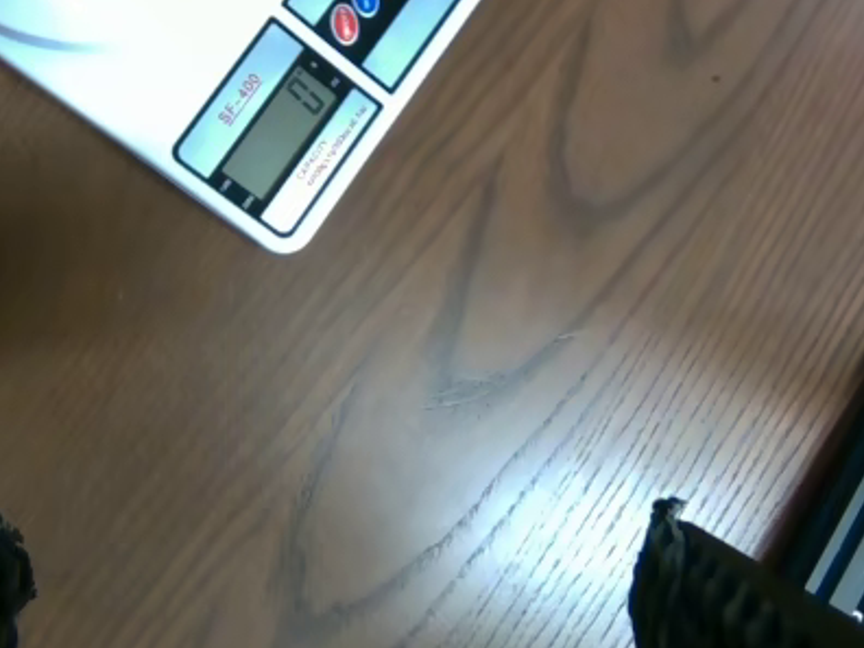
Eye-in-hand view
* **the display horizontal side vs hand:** left
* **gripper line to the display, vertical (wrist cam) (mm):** up: 19
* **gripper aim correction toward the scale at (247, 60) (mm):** left: 34; up: 38
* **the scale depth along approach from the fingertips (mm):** 214
